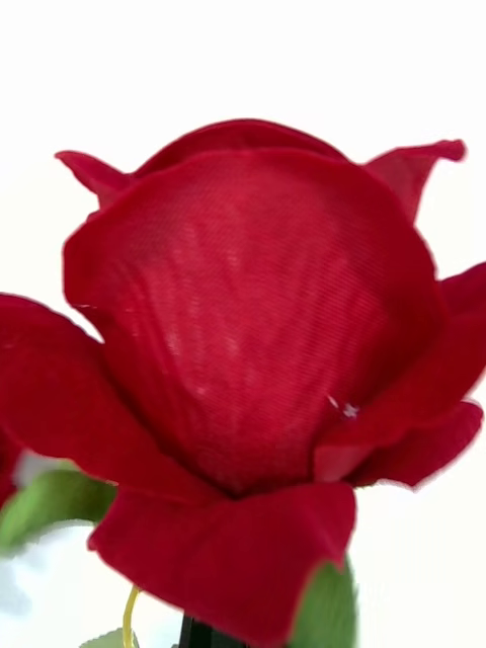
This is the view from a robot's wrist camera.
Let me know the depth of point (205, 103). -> 6.8 in.
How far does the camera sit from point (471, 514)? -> 5.8 in.
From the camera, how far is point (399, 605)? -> 5.9 in.
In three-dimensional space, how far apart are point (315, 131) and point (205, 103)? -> 2.0 in.
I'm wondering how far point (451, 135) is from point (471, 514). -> 5.9 in.
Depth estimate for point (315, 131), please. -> 6.5 in.
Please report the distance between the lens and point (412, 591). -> 5.9 in.
